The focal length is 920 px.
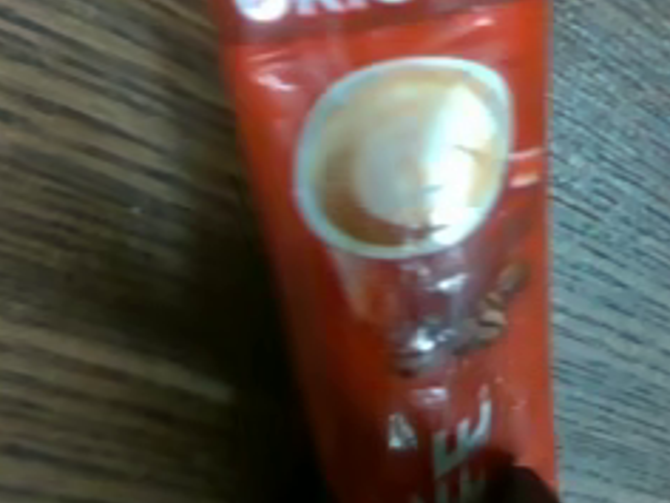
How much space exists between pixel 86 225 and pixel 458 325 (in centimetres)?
3.2

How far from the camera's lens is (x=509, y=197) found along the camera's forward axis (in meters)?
0.075

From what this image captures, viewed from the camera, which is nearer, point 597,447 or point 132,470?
point 132,470

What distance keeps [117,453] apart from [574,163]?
5.3 cm

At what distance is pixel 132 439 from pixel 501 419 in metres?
0.034

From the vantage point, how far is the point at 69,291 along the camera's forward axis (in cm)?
8.0

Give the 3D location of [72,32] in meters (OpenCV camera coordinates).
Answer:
(-0.020, -0.017, 0.071)

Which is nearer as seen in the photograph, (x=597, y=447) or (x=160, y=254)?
(x=160, y=254)

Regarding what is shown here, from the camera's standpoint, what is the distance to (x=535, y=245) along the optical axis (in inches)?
3.21

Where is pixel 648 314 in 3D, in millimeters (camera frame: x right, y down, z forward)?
(37, 7, 106)

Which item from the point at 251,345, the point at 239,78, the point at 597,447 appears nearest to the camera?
the point at 239,78

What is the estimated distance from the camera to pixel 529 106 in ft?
0.243

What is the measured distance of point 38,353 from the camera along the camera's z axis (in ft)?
0.268

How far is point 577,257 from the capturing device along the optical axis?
0.099 m

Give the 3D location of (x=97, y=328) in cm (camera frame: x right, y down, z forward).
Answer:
(-2.0, 0.6, 8.3)

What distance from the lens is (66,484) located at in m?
0.088

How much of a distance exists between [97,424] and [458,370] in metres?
0.033

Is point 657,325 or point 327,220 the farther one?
point 657,325

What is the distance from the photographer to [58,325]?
0.081m

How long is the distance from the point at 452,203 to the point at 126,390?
35mm

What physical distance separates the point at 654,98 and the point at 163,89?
5.0cm

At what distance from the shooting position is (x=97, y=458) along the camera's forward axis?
0.088m

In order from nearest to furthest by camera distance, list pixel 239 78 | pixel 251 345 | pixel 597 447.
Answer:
pixel 239 78, pixel 251 345, pixel 597 447
